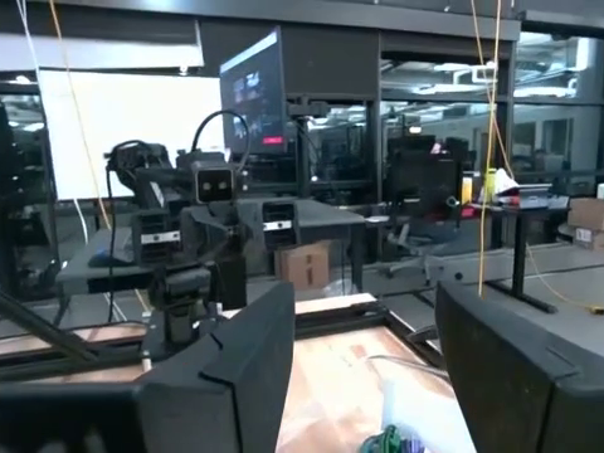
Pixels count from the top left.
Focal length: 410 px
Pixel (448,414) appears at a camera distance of 0.4 metres.
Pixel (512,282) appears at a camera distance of 3.2 metres.
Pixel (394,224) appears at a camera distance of 2.5 metres.
